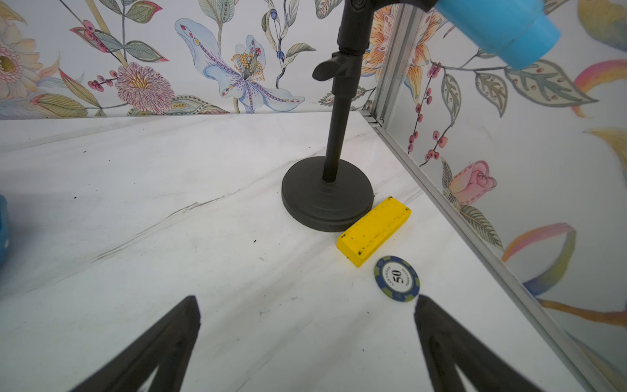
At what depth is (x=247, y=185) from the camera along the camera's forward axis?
0.918 ft

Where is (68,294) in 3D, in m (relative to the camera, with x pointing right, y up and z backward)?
(-0.189, -0.079, -0.174)

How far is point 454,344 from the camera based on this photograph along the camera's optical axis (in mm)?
72

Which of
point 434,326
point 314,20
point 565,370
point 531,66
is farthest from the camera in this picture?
point 314,20

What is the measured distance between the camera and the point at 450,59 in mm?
336

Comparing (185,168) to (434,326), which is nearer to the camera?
(434,326)

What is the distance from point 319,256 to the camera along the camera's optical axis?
0.706ft

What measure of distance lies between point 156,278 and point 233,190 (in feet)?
0.37

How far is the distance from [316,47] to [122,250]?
1.345 feet

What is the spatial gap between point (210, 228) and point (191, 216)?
0.03 meters

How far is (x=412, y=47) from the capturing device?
1.341 ft

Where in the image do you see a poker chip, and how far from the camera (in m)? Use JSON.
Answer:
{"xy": [396, 279], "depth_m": 0.202}

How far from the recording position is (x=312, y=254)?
21.6 cm

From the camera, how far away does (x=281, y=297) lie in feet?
0.61

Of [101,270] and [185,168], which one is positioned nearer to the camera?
[101,270]

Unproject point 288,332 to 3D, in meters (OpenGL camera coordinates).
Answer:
(-0.013, -0.103, -0.167)

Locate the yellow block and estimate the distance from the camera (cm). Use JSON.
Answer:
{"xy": [374, 230], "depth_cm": 22.3}

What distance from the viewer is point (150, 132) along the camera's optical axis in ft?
1.15

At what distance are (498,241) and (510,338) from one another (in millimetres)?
150
